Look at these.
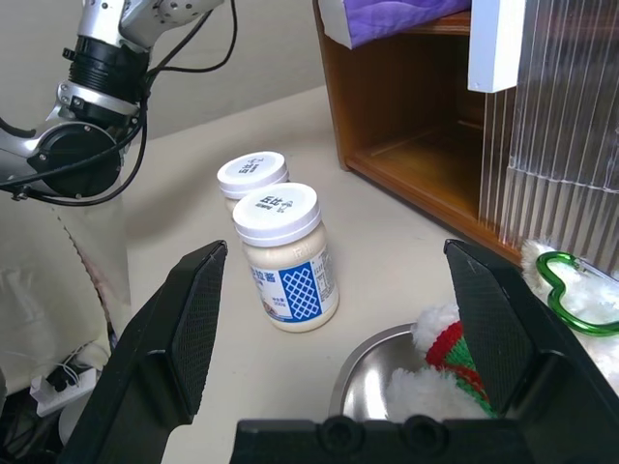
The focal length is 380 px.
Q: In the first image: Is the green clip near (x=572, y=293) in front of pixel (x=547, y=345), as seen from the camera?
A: no
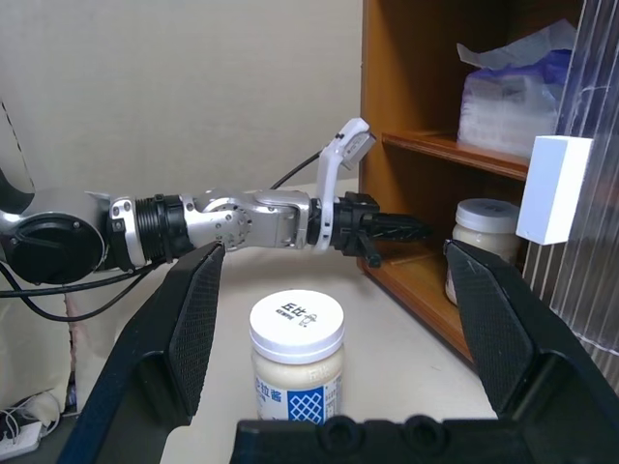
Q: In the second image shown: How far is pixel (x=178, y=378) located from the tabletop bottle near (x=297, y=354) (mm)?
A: 147
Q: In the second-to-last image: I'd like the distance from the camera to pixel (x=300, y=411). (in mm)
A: 230
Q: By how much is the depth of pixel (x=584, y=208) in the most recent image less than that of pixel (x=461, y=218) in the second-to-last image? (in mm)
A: 108
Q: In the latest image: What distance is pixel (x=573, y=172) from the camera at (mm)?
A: 200
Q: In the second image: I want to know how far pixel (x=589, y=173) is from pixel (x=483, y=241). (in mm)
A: 114
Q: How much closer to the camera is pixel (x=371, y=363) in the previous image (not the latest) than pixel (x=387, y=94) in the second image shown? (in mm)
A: 168
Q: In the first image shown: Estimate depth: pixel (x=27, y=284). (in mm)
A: 1050
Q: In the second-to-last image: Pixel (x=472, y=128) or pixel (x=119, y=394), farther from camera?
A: pixel (x=472, y=128)
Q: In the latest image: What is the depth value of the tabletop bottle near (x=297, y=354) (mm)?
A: 211
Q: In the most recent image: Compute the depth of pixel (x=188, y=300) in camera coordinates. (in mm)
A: 78
